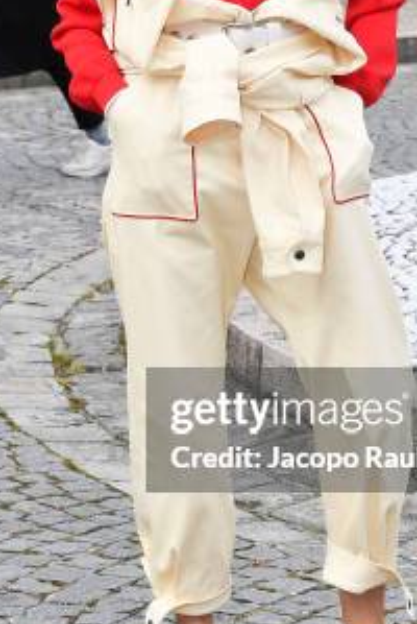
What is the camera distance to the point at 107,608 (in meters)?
4.71

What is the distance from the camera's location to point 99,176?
9.98 m

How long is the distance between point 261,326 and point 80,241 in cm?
233

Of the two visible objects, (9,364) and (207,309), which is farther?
(9,364)

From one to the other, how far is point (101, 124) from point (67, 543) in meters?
4.89

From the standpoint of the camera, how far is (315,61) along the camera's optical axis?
146 inches

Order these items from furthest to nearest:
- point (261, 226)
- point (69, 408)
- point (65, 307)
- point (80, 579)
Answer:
1. point (65, 307)
2. point (69, 408)
3. point (80, 579)
4. point (261, 226)

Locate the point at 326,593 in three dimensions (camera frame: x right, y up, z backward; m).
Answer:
(0.24, -0.57, -4.76)

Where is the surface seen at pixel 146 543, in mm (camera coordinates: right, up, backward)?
(-99, -372, -3794)

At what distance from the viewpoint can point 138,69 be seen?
3722 mm

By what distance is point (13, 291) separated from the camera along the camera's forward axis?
7.90 meters

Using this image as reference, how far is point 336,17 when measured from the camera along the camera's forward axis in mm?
3755

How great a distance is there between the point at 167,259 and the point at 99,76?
1.05 ft

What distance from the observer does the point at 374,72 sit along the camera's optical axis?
3818 mm

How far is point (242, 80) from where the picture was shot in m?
3.68

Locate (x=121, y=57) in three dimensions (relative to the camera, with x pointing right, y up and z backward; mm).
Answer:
(-139, 410, -3762)

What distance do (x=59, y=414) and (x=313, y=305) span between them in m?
2.75

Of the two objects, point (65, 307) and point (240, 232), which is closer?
point (240, 232)

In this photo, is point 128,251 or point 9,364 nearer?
point 128,251

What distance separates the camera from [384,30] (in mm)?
3869

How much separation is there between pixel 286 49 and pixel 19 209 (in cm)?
567

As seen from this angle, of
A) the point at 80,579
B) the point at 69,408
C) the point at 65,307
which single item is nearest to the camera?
the point at 80,579

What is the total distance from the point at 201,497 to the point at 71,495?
1.86 meters
